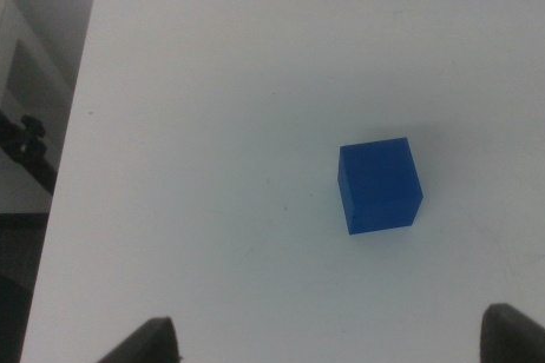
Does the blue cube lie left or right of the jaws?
right
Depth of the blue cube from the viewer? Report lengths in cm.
36.4
